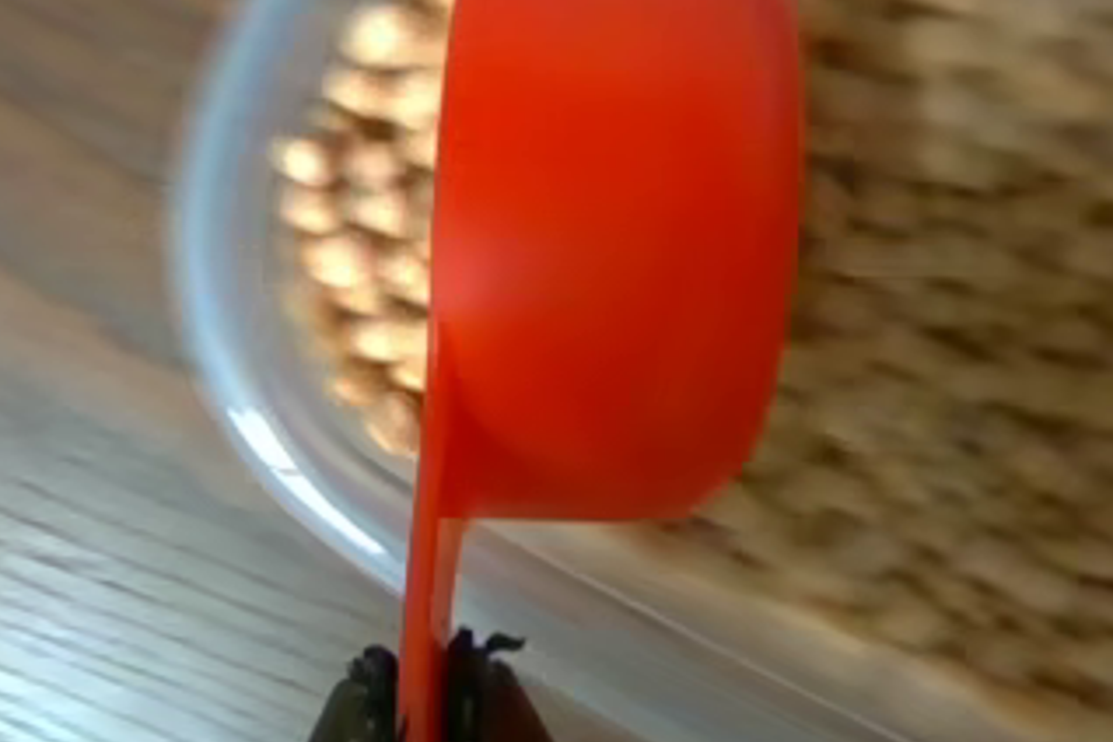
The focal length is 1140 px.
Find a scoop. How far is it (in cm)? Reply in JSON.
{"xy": [621, 120], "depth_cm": 9.6}
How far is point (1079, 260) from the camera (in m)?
0.141
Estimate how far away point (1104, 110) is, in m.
0.137
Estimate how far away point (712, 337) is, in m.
0.097
